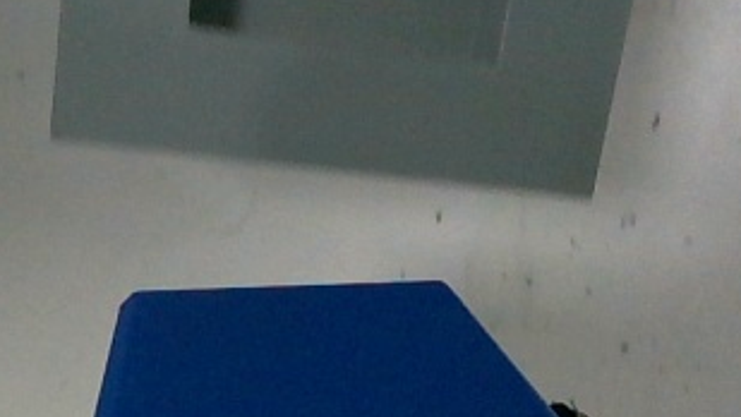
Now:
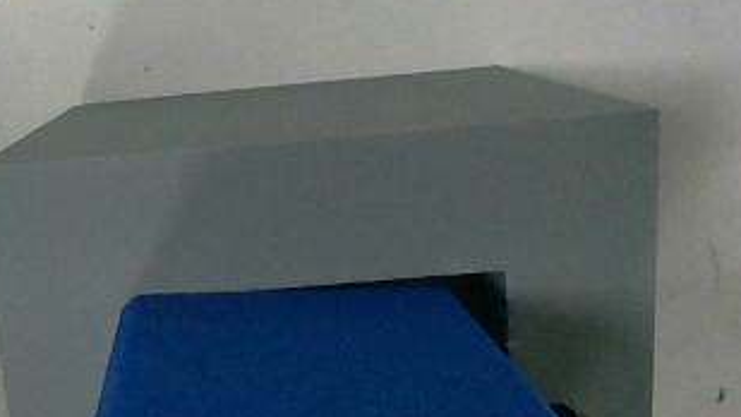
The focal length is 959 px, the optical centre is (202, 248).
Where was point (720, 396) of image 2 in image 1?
[655, 121]
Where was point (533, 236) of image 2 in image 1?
out of view
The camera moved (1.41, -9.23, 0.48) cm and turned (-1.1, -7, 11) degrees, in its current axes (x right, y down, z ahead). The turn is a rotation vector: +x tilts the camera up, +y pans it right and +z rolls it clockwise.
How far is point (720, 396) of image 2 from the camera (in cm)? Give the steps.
Same point in image 1: (655, 121)
Lens distortion: small
Without the rotation = (655, 121) rotated by (1.1, 7, -11) degrees = (771, -9)
Parallax in y = -9 − 396 = -405 px
Pixels from centre = -9 − 248 = -257 px
Depth = (focal length × move down − pixels from centre × move ahead) ÷ parallax = (959 × (-9.23) − (-257) × 0.48) ÷ (-405) = (-8851.57 − (-123.36)) ÷ (-405) = -8728.21 ÷ (-405) = 21.6 cm
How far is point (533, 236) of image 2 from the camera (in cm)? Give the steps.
Same point in image 1: out of view, so can't triangulate
Estimated depth ≈ 12.8 cm
